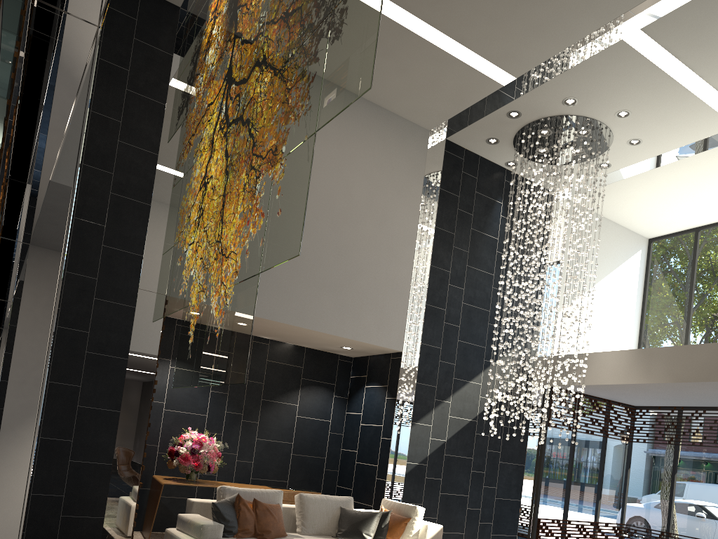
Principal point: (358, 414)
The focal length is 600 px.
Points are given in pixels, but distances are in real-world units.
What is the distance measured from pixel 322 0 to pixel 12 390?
7.45ft

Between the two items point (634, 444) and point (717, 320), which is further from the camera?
point (634, 444)

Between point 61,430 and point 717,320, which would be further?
point 717,320

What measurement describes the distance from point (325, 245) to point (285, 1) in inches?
170

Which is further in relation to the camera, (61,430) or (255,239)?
(61,430)

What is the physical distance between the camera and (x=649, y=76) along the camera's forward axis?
6.77 metres

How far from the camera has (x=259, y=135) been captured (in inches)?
132

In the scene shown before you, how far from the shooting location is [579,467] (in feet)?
33.8

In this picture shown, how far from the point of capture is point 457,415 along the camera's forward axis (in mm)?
8829

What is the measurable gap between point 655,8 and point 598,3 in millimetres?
544

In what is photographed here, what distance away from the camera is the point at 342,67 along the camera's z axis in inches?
101

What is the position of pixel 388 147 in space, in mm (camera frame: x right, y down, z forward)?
(399, -3585, 8100)

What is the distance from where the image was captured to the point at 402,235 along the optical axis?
8.24m

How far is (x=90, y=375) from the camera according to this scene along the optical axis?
20.3ft

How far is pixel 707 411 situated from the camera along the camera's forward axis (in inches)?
390

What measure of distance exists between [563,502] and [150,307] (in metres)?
7.19

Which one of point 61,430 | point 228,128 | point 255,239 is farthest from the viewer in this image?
point 61,430

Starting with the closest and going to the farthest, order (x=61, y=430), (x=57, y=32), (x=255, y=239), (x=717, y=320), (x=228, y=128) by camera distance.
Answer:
(x=57, y=32) < (x=255, y=239) < (x=228, y=128) < (x=61, y=430) < (x=717, y=320)

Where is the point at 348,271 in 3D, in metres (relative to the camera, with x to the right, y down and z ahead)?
(-0.14, -1.85, 7.80)

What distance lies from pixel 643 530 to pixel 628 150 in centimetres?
619

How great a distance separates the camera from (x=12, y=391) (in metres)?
2.07

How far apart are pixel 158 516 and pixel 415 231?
515 centimetres

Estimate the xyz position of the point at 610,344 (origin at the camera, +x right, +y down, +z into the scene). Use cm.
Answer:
(444, -123, 1068)
